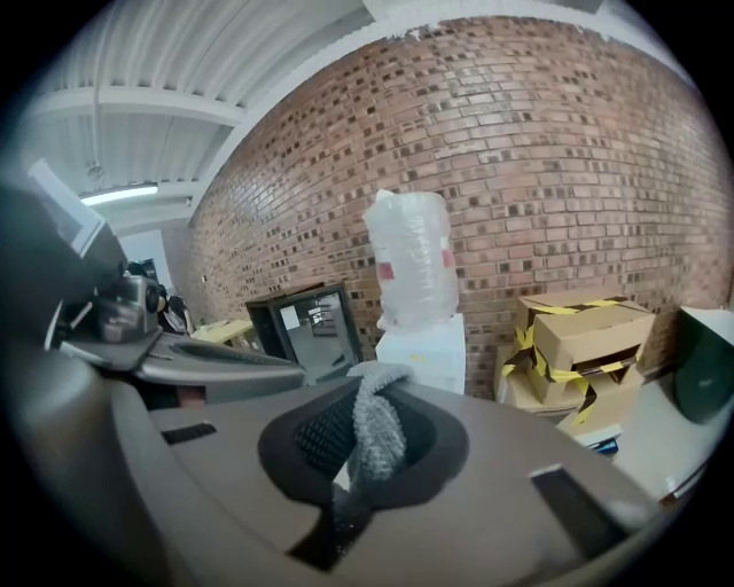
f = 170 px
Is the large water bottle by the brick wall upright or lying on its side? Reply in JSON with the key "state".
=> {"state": "upright"}
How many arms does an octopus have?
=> An octopus has eight arms.
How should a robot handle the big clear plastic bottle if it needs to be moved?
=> Grip it firmly around the body and keep it steady, since it could be heavy and slippery.
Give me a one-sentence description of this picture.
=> A fisheye view shows a grey gripper with a fuzzy grey cloth in front of a brick wall, with a large clear water bottle and taped cardboard boxes nearby.
Is pixel <208, 266> more than 55 inches from where the picture was taken?
=> yes
Please tell me whether pixel <258, 269> or pixel <318, 185> is farther from the camera.
=> pixel <258, 269>
Which of pixel <486, 198> and the grey cloth located at <377, 441> is at the greater distance from the camera?
=> pixel <486, 198>
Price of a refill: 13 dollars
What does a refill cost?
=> 13 dollars
Where along the depth axis is pixel <266, 227>, counting from the camera (inches)? Digits only.
=> 45.9
